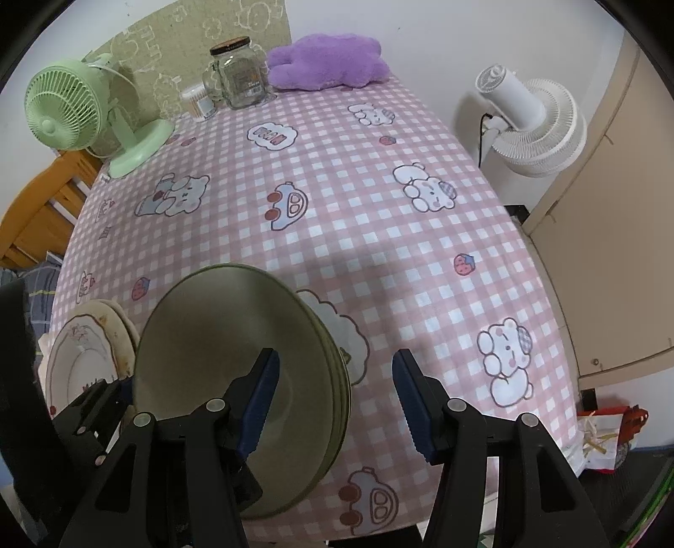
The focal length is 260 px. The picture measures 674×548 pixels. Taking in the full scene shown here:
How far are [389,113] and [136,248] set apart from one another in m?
0.42

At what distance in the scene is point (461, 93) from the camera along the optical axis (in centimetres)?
48.3

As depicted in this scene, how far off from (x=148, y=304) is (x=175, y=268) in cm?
5.1

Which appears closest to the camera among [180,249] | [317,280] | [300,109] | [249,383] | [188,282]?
[249,383]

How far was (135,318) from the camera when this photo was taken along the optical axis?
0.23m

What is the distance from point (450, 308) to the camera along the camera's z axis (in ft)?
0.69

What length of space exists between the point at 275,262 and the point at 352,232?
0.260 feet

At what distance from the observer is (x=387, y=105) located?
346 millimetres

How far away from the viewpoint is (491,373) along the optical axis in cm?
18.7

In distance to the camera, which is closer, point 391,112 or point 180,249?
point 180,249

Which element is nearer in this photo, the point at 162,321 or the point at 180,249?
the point at 162,321

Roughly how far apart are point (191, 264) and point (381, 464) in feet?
0.86

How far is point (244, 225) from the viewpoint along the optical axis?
0.851ft

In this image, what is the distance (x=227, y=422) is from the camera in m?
0.07

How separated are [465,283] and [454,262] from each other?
23 mm

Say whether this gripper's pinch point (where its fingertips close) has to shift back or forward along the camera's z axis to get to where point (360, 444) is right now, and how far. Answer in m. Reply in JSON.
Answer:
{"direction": "forward", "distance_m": 0.045}

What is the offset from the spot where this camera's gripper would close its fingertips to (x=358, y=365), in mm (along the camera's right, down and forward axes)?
(17, 24, 70)

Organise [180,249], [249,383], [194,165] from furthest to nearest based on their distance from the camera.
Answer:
1. [194,165]
2. [180,249]
3. [249,383]

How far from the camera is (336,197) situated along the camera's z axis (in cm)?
26.6

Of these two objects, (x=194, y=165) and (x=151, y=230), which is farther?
(x=194, y=165)

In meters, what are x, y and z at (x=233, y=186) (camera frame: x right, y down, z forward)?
(-0.125, -0.127, 0.286)

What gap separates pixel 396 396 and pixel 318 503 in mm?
112

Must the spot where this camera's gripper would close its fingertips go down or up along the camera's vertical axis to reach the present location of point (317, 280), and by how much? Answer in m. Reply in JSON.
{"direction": "up", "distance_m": 0.044}

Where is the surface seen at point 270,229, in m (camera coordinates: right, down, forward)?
(-0.066, -0.061, 0.255)

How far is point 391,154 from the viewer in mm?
292

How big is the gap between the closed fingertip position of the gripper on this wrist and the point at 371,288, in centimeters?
10.6

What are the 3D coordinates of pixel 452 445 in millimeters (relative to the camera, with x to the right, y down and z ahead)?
(35, 46, 61)
